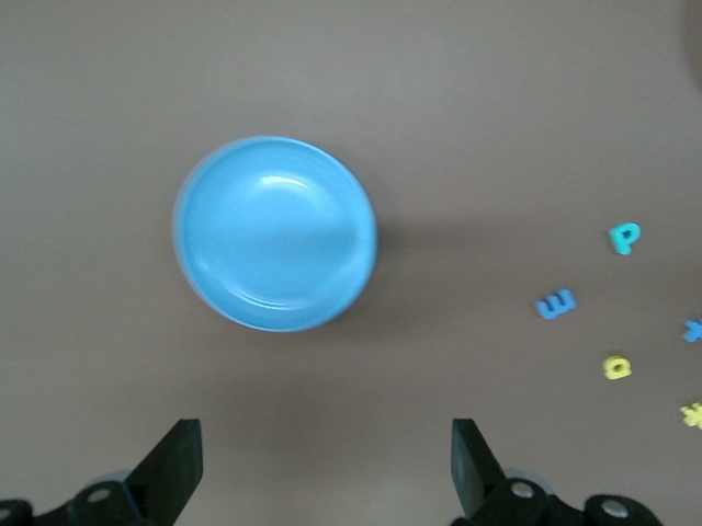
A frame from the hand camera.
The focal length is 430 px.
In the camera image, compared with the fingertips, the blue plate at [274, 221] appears higher.
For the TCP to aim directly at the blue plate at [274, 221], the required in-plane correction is 72 mm left and 85 mm up.
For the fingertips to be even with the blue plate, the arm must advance 283 mm.
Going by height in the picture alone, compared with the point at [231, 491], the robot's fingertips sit higher.
